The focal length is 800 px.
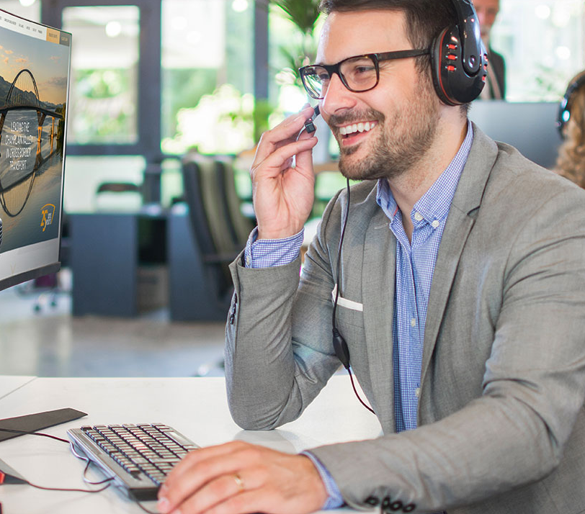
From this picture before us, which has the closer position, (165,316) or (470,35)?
(470,35)

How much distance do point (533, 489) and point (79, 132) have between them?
22.3ft

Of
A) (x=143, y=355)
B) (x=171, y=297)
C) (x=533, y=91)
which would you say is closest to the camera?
(x=143, y=355)

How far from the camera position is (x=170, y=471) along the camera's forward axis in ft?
2.91

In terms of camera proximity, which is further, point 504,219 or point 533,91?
point 533,91

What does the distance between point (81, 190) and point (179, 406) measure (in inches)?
253

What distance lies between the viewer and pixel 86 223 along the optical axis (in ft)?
18.4

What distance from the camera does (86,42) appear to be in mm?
7199

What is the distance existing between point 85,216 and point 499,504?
4.92m

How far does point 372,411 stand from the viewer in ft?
4.17

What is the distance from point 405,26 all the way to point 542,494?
0.68 m

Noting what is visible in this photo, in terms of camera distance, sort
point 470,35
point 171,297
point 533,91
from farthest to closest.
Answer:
point 533,91 → point 171,297 → point 470,35

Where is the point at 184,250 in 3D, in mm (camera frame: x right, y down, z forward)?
(-731, -47, 5428)

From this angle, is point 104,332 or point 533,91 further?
point 533,91

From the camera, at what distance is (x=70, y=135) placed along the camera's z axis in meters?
7.24

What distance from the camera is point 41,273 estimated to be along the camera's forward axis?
136 centimetres

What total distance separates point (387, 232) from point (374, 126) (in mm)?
165

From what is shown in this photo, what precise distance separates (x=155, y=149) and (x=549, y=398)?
21.6ft

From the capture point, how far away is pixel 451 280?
1066mm

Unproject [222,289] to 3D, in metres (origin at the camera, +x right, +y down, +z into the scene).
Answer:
(-0.30, 0.14, 3.44)

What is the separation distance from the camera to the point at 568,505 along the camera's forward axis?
102cm

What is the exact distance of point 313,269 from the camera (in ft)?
4.39

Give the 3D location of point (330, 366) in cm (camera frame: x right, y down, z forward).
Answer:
(6, 18, 130)
